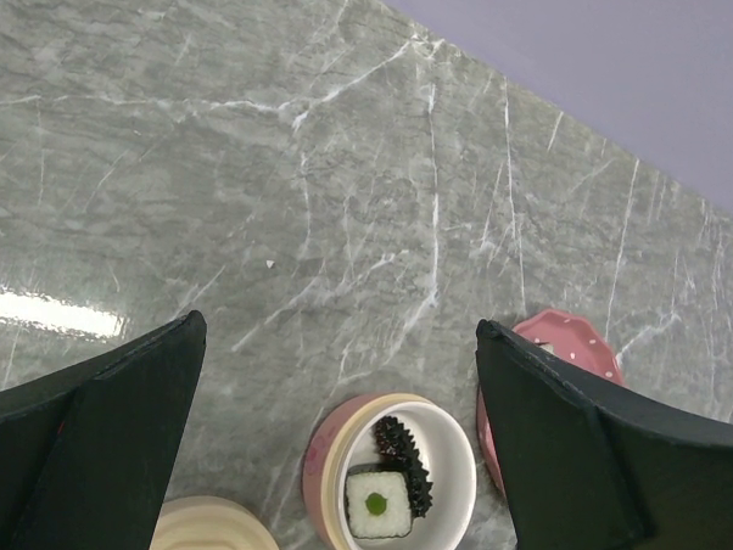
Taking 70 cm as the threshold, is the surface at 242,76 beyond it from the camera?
no
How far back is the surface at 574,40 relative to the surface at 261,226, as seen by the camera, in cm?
12.2
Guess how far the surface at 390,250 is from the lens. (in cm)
39.9
